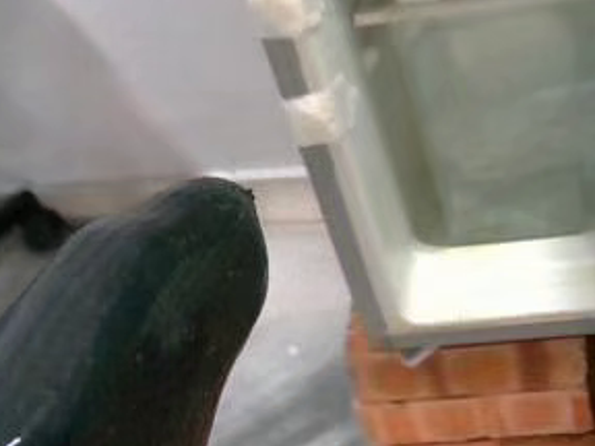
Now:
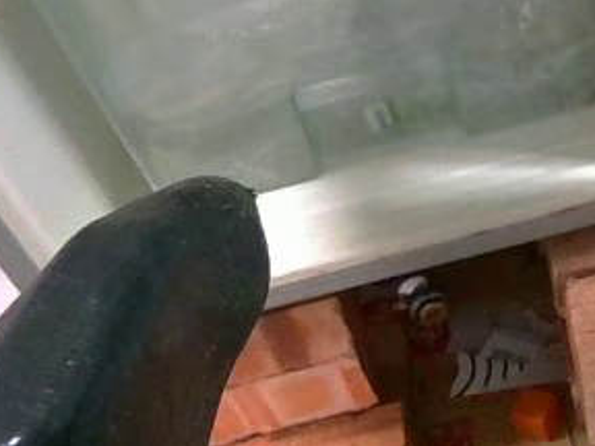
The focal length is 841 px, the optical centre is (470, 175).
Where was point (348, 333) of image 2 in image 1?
[585, 368]
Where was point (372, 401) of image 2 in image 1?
[589, 428]
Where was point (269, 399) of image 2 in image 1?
[504, 410]
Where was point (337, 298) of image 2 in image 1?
[586, 338]
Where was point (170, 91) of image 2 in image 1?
[483, 149]
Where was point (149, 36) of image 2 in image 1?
[480, 105]
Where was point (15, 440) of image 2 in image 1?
on the gripper
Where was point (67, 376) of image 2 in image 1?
on the gripper
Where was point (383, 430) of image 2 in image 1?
out of view
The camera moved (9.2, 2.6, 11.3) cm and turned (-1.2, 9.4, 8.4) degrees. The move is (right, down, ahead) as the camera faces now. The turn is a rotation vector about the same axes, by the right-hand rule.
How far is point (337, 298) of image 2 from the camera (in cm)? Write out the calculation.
Same point in image 1: (586, 338)
Lens distortion: small
Without the rotation = (586, 338) rotated by (1.2, -9.4, -8.4) degrees = (469, 310)
Parallax in x = 469 - 337 = 132 px
Pixels from centre = 469 - 470 = -1 px
Depth = (focal length * move right - pixels from centre * move ahead) / parallax = (841 * 9.2 - (-1) * 11.3) / 132 = (7737.2 - (-11.3)) / 132 = 7748.5 / 132 = 58.7 cm
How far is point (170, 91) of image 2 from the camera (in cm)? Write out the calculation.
Same point in image 1: (483, 149)
Lens distortion: small
Without the rotation = (483, 149) rotated by (1.2, -9.4, -8.4) degrees = (339, 140)
Parallax in x = 339 - 170 = 169 px
Pixels from centre = 339 - 470 = -131 px
Depth = (focal length * move right - pixels from centre * move ahead) / parallax = (841 * 9.2 - (-131) * 11.3) / 169 = (7737.2 - (-1480.3)) / 169 = 9217.5 / 169 = 54.5 cm
